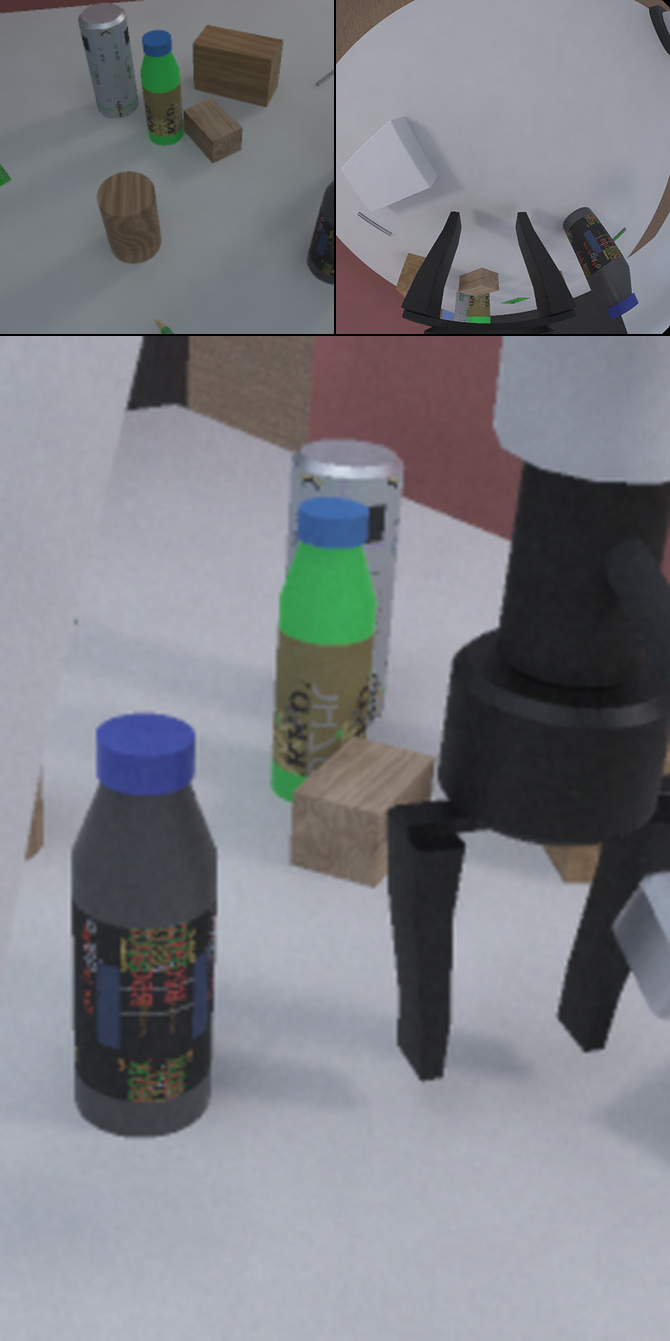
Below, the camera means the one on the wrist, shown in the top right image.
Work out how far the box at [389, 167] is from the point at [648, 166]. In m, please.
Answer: 0.326 m
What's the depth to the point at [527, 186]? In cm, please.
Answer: 14.1 cm
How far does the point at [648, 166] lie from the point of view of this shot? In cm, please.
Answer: 15.4 cm
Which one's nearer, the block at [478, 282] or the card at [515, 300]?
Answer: the block
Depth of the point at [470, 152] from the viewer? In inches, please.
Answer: 4.8 in
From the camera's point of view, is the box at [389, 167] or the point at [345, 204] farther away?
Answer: the point at [345, 204]
